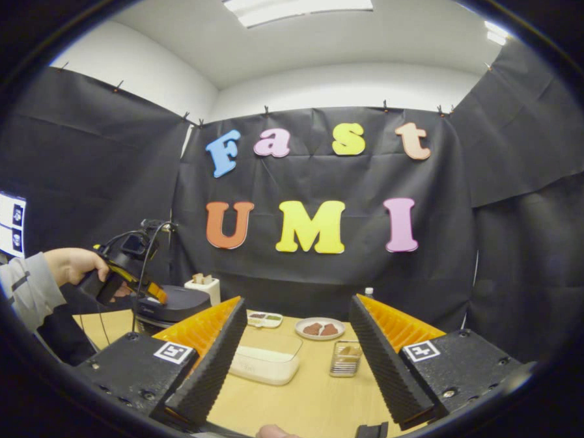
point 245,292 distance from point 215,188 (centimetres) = 75.3
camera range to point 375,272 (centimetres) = 94.8
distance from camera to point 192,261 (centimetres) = 116.9
